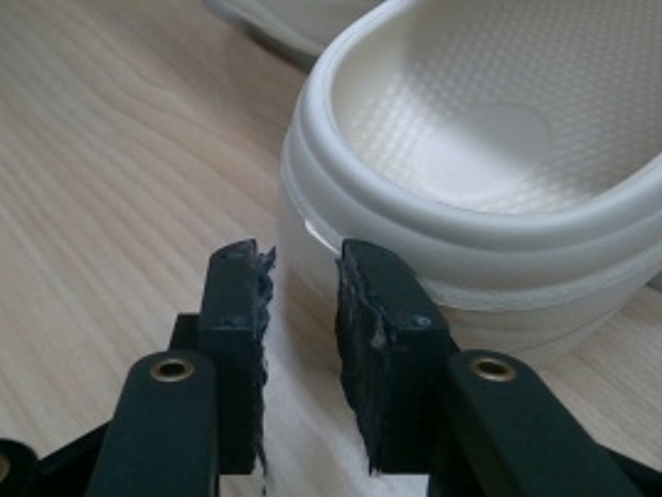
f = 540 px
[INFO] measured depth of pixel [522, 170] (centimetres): 14.2
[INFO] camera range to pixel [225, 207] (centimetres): 17.3
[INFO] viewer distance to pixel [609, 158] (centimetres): 13.0
